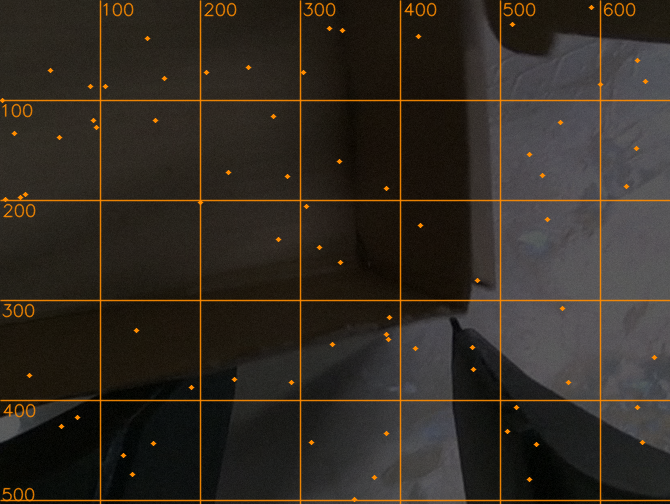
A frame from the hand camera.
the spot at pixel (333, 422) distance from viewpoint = 167 mm
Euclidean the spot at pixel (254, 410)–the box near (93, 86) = 83 mm
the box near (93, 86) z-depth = 135 mm
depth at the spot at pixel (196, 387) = 119 mm
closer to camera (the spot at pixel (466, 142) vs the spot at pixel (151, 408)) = the spot at pixel (151, 408)
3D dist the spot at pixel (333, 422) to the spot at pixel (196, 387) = 58 mm
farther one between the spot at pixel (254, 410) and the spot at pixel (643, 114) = the spot at pixel (643, 114)
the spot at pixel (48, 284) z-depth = 137 mm
